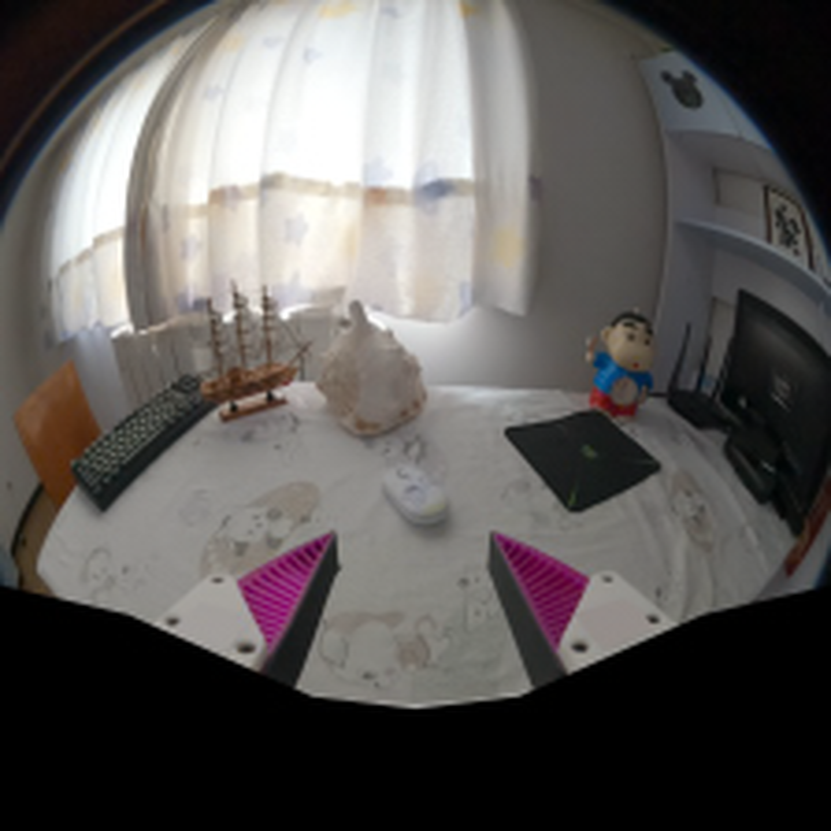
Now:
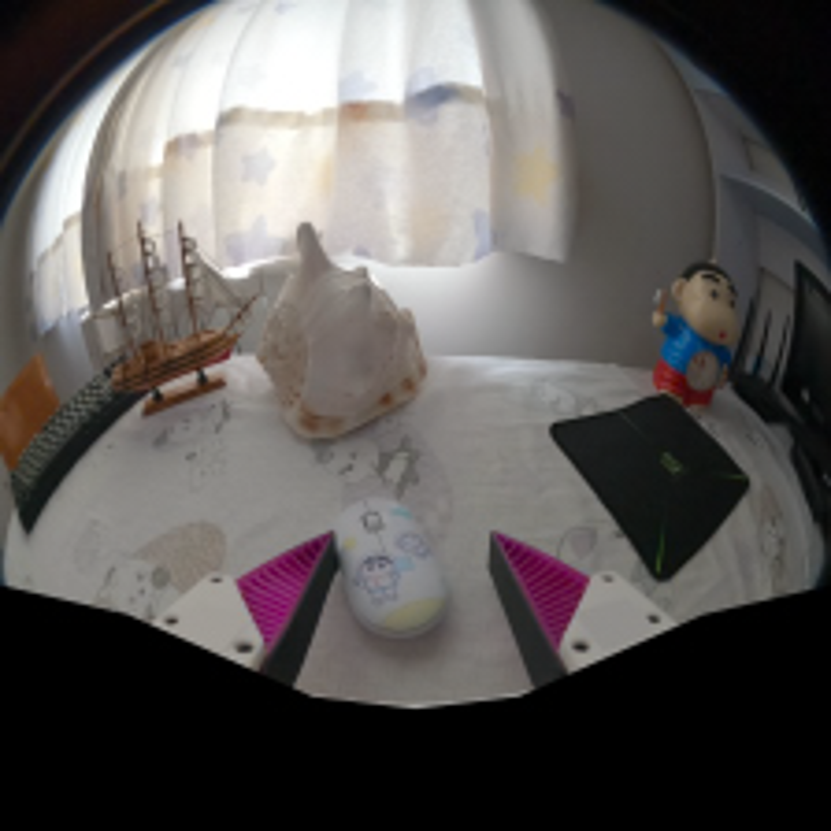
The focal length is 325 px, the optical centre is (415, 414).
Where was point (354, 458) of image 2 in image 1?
[389, 445]
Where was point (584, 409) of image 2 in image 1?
[529, 419]
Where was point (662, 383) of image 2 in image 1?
[594, 402]
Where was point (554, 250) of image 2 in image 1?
[518, 306]
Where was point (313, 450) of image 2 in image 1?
[363, 441]
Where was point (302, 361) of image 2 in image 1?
[356, 389]
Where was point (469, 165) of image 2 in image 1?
[457, 247]
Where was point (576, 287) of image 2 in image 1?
[537, 331]
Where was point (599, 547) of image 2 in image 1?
[531, 493]
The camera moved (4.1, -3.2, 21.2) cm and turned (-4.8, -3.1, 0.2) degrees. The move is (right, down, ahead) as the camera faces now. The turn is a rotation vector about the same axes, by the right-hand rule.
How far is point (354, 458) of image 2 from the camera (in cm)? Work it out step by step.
In image 1: (389, 445)
Lens distortion: small
Without the rotation = (389, 445) rotated by (4.8, 3.1, -0.2) degrees = (407, 418)
Parallax in x = 407 - 354 = 53 px
Pixels from centre = 407 - 415 = -8 px
Depth = (focal length × move right - pixels from centre × move ahead) / parallax = (325 × 4.1 - (-8) × 21.2) / 53 = (1332.5 - (-169.6)) / 53 = 1502.1 / 53 = 28.3 cm
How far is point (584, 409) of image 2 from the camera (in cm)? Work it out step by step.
In image 1: (529, 419)
Lens distortion: too large to triangulate
Estimated depth ≈ 35.0 cm
